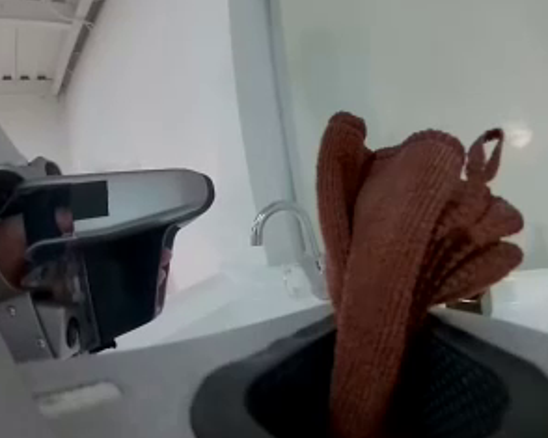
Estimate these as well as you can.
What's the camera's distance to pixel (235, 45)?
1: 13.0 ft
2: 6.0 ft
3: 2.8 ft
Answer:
3
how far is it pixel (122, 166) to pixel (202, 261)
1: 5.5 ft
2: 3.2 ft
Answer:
2
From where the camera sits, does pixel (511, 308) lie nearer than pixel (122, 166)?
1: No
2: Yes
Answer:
2
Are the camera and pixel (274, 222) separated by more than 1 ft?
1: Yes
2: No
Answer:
1
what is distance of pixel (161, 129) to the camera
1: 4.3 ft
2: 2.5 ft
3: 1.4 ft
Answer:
1
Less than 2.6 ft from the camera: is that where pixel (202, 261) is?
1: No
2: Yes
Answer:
1
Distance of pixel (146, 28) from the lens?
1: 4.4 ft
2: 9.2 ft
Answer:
1
